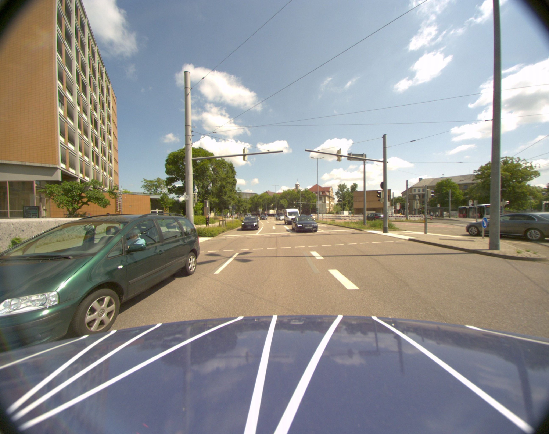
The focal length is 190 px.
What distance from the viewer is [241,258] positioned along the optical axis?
317 inches

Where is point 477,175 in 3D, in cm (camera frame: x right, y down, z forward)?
(7529, -1635, 7178)

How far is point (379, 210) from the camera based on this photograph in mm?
54098

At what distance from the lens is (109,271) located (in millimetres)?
2890

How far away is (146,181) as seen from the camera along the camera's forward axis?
242 feet

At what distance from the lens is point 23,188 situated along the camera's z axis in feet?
88.5

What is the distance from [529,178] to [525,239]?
92699mm

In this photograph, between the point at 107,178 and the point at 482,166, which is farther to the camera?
the point at 482,166

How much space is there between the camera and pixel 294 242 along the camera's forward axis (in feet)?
39.3

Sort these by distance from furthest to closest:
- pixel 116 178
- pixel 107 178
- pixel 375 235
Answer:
pixel 116 178 > pixel 107 178 > pixel 375 235

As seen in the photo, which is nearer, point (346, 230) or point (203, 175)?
point (346, 230)

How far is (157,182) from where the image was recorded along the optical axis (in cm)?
7889

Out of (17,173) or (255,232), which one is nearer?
(255,232)

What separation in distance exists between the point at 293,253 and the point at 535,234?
476 inches

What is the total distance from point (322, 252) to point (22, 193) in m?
38.9

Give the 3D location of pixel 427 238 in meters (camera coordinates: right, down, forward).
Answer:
(9.51, 1.21, 12.06)

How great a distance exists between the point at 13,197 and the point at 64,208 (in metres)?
9.29

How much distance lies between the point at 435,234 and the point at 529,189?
88.5m

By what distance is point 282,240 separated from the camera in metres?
13.1

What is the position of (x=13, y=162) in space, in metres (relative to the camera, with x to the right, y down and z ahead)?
(-29.75, -6.44, 21.89)

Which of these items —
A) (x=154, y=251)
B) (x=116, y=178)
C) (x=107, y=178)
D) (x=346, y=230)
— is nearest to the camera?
(x=154, y=251)

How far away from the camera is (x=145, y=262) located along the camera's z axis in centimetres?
358

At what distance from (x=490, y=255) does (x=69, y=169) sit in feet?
140
